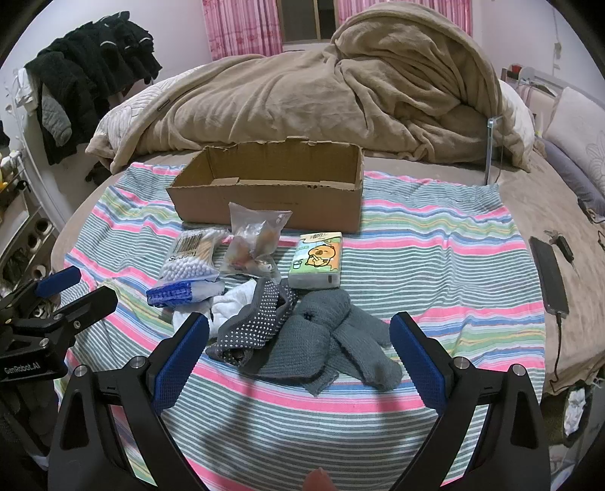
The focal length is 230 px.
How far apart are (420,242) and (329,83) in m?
0.412

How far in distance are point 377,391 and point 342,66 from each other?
0.636 meters

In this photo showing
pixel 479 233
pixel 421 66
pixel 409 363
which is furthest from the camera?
pixel 421 66

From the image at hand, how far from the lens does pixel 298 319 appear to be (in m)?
0.184

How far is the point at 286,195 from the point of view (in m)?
0.248

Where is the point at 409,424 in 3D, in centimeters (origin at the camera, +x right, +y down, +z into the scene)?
(8.0, 12.7, 11.7)

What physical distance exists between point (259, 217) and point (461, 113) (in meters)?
0.538

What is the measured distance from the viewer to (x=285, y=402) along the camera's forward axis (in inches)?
6.18

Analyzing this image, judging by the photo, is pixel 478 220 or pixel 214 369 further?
pixel 478 220

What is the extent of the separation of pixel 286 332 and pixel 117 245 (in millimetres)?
355

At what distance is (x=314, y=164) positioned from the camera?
0.336 m

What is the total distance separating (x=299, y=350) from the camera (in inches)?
6.38

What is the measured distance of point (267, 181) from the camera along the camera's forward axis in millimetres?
368

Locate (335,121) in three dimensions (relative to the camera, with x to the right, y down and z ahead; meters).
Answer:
(0.080, -0.273, 0.444)

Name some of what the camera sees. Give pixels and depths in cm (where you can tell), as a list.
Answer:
- green tissue pack (318,260): 21.0 cm
- cable (559,343)
- open cardboard box (272,193): 24.8 cm
- dotted grey sock (253,325): 15.3 cm
- white sock (235,302): 20.7 cm
- clear snack bag (253,241)

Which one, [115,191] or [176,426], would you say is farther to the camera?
[115,191]

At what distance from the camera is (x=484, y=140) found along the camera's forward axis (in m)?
0.396

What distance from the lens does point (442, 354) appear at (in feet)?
0.229
